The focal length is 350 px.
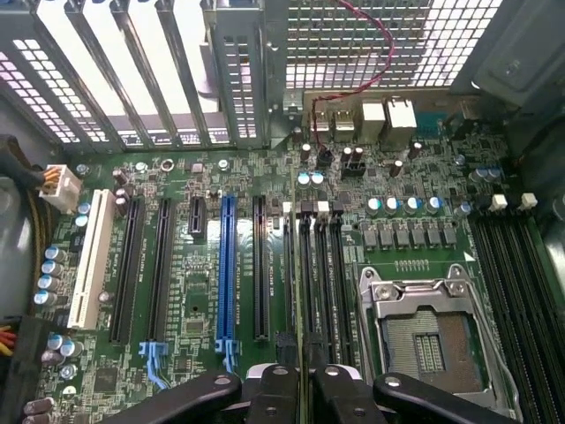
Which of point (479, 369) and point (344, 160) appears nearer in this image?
point (479, 369)

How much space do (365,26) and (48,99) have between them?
18.7 cm

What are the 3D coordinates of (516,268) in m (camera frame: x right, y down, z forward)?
(0.148, 0.033, 0.217)

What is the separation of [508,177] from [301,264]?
16.4 cm

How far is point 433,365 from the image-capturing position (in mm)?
195

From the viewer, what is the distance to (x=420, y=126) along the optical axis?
256 millimetres

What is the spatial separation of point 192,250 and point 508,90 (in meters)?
0.22

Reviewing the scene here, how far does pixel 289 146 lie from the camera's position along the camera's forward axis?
25.6 centimetres

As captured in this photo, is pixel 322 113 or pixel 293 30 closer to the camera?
pixel 293 30

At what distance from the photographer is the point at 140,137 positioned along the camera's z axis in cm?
24.0

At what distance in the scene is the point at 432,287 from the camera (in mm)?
209

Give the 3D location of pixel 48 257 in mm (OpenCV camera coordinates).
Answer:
(-143, 25, 211)

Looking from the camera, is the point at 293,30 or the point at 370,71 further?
the point at 370,71

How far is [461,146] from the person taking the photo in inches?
10.17

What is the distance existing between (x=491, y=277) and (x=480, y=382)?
0.206ft

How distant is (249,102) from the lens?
21.1cm

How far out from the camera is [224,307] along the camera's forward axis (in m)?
0.20

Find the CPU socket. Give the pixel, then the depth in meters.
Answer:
[427, 340], 0.200 meters
